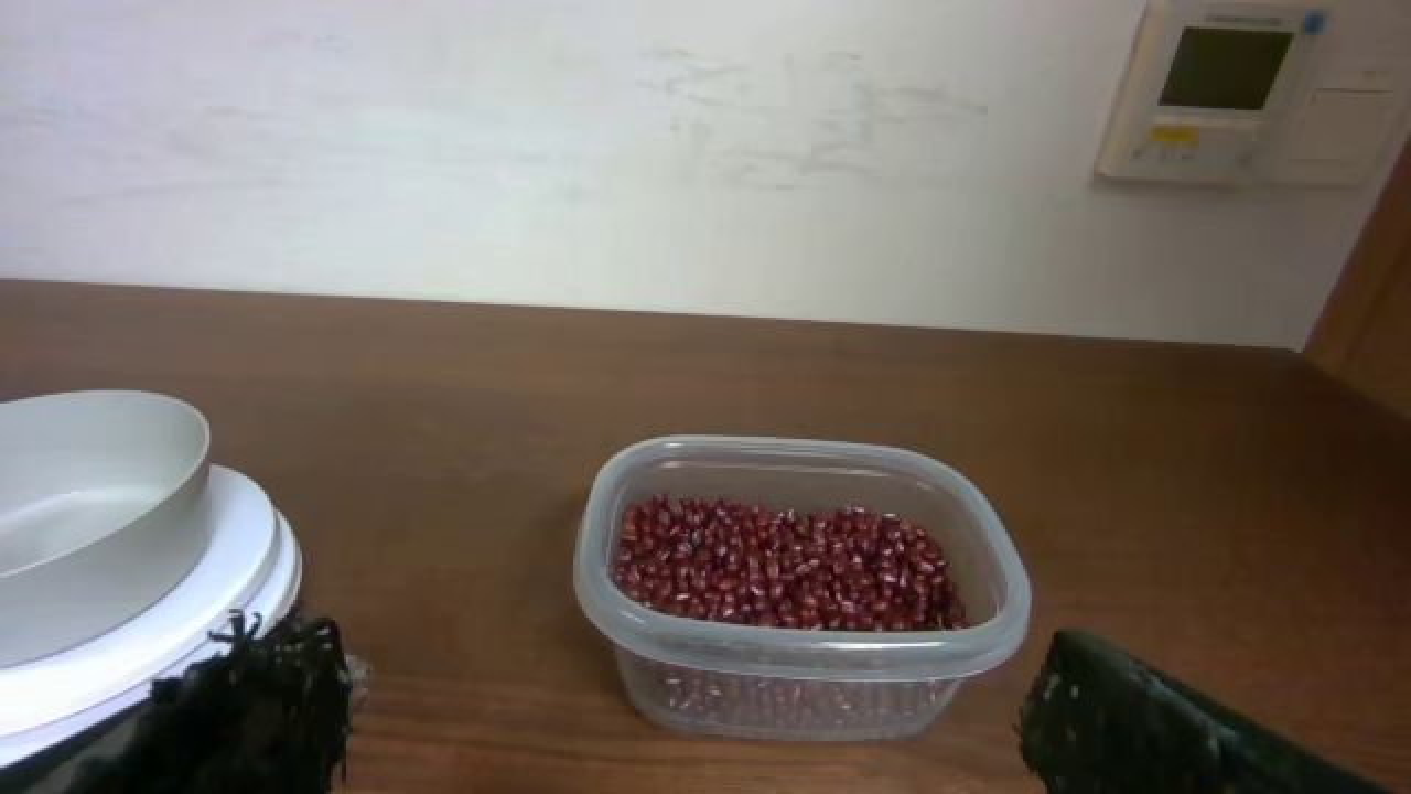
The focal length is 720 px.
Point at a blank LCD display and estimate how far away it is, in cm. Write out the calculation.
Position in the image: (1226, 62)
Endpoints: (1173, 66), (1277, 72)
Size in pixels = sqrt((1277 - 1173)^2 + (72 - 66)^2) = 104 px
Physical size ≈ 7.9 cm
Depth = focal length * physical size / size in pixels = 720 * 7.9 / 104 = 54.7 cm
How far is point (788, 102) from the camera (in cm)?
54.5
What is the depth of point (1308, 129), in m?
0.549
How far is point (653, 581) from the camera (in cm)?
27.3
